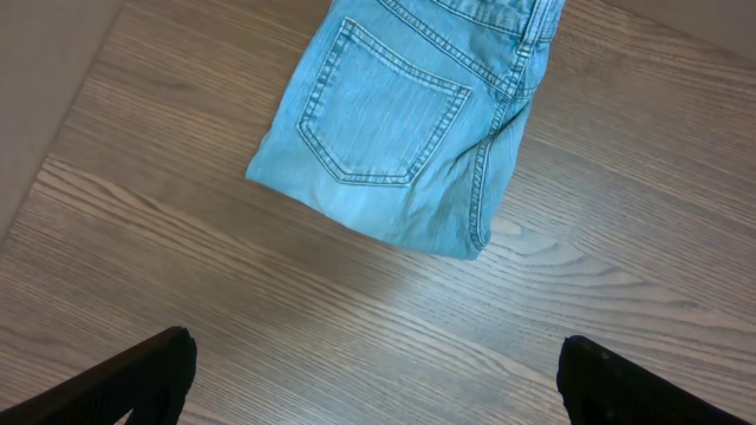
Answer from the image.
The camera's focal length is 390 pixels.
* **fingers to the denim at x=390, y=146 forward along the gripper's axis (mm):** 263
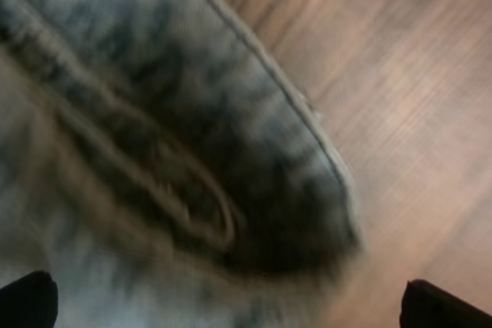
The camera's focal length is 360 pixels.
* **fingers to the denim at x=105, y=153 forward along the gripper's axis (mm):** 66
